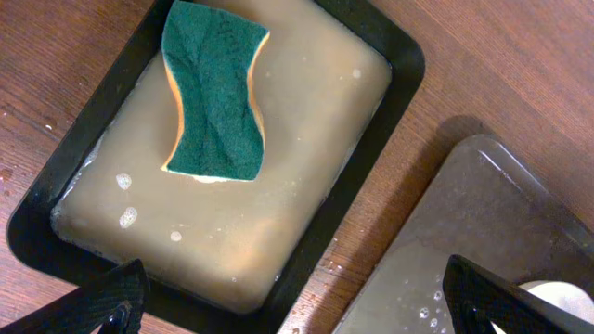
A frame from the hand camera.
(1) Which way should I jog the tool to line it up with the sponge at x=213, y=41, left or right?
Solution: left
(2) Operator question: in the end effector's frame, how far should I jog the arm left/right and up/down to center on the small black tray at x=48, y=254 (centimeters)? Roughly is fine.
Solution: left 16 cm / down 6 cm
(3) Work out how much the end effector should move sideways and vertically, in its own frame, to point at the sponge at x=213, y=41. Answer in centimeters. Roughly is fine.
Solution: left 6 cm / up 6 cm
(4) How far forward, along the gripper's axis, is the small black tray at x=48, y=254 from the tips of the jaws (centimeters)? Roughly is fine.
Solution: 8 cm
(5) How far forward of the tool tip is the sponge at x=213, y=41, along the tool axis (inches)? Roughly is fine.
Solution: 6 in
